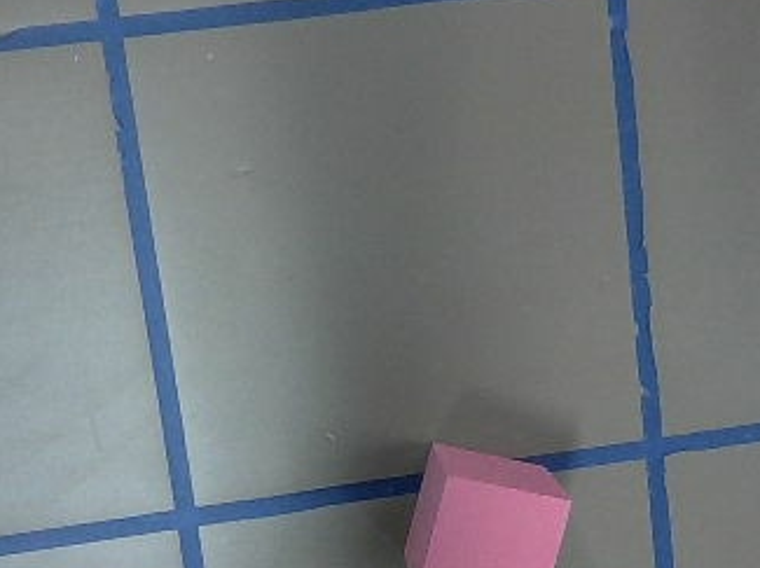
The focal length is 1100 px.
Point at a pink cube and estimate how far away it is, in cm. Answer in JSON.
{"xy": [489, 513], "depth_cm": 48.8}
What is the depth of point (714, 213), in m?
0.541
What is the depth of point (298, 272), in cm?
52.3
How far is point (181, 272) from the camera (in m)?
0.518
